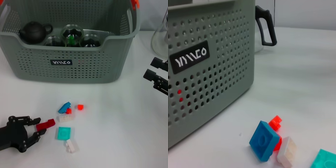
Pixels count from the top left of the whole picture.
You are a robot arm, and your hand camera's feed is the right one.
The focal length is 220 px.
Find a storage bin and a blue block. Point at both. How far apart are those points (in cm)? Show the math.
Storage bin: at (189, 66), depth ≈ 25.1 cm
Blue block: at (264, 140), depth ≈ 24.6 cm
Offset across the image ≈ 11.7 cm
Depth offset = 25.1 - 24.6 = 0.5 cm
Total distance = sqrt(offset across the image^2 + depth offset^2) = sqrt(11.7^2 + 0.5^2) = 11.7 cm
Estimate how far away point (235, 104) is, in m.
0.355
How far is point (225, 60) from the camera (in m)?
0.307
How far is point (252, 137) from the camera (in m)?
0.262
